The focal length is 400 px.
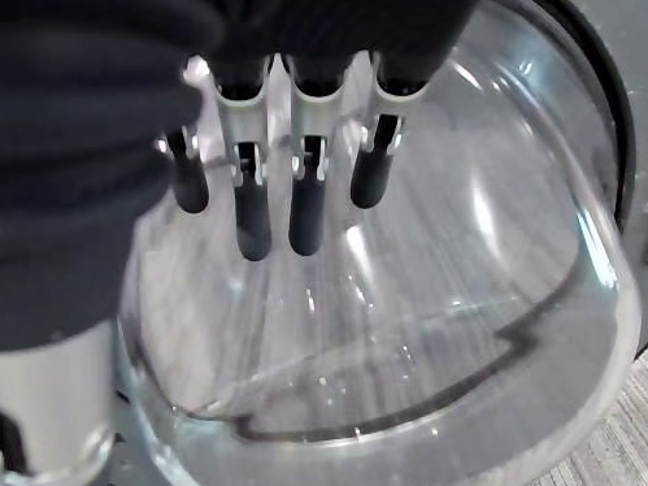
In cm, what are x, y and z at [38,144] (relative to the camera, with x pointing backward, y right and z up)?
(-5.0, -3.5, 1.2)

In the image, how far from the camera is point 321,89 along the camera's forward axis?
119 mm

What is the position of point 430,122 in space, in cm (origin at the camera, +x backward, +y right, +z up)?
(-23.0, 5.7, 6.4)

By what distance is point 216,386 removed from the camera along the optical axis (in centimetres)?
23.1

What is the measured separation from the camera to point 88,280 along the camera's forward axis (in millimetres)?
67

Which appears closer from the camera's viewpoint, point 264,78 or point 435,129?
point 264,78

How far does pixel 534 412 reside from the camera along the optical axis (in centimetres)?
20.3

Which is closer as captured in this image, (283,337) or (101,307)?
(101,307)

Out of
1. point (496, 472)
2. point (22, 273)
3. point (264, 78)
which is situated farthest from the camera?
point (496, 472)

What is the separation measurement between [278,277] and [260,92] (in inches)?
4.38

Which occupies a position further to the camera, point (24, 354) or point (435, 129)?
point (435, 129)

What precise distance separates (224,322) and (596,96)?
0.807ft

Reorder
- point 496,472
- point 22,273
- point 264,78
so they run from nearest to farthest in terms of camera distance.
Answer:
point 22,273, point 264,78, point 496,472

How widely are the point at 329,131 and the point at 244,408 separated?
16.7cm

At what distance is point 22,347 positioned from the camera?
0.07 meters

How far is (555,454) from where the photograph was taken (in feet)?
0.62

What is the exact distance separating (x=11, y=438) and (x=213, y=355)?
6.26 inches

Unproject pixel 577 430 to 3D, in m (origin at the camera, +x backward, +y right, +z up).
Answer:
(-0.190, 0.118, -0.088)

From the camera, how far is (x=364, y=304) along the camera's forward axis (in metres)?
0.23

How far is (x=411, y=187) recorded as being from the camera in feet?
0.74

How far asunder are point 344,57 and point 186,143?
0.09 meters

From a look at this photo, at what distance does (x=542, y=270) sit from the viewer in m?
0.22

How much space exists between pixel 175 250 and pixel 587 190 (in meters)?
0.23
